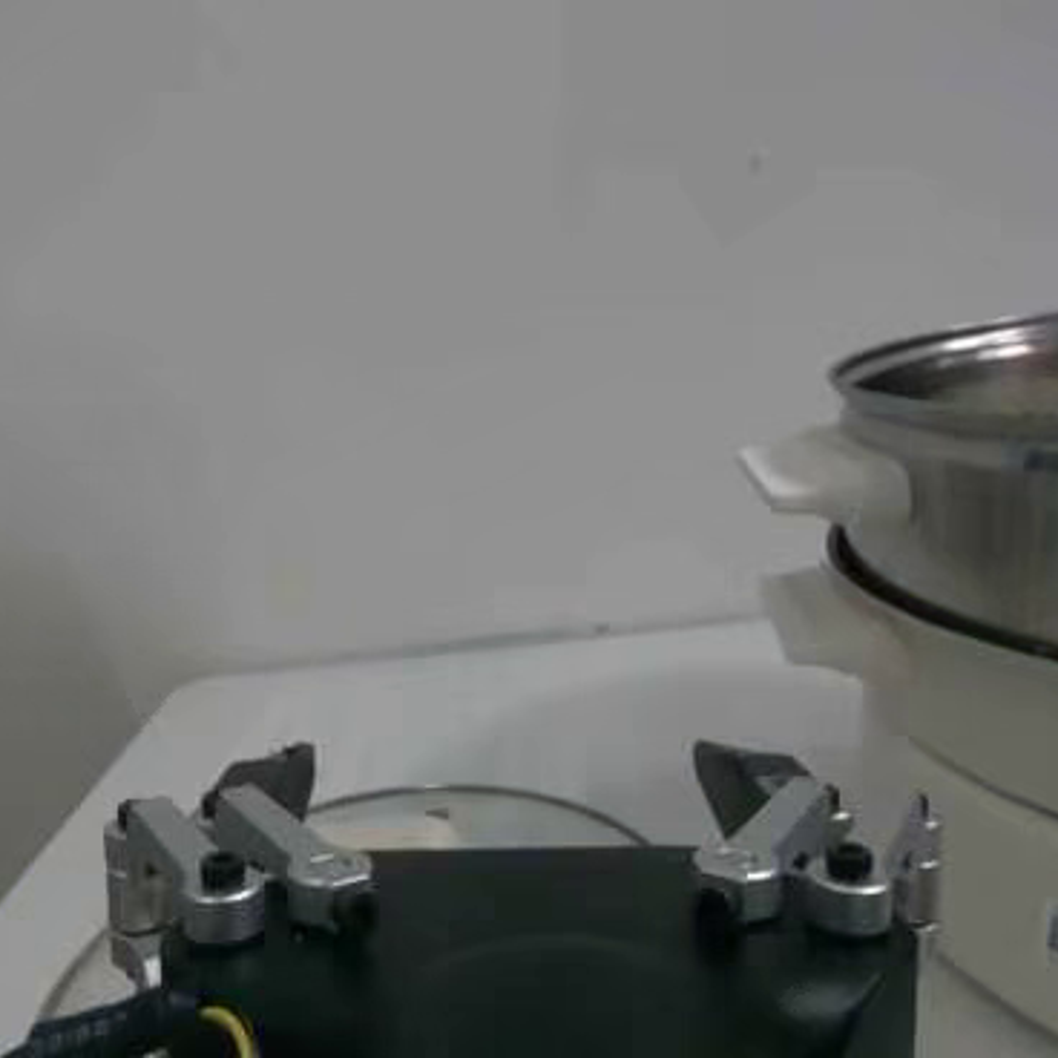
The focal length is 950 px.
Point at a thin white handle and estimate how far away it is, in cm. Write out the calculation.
Position in the image: (823, 475)
Endpoints: (748, 474), (904, 474)
Span in pixels = 904 - 748 = 156 px
Real span ≈ 5.3 cm
Distance = focal length × real span / span in pixels = 950 × 5.3 / 156 = 32.3 cm
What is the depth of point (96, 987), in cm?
42.2
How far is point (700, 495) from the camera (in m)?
0.69
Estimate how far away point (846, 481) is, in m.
0.32
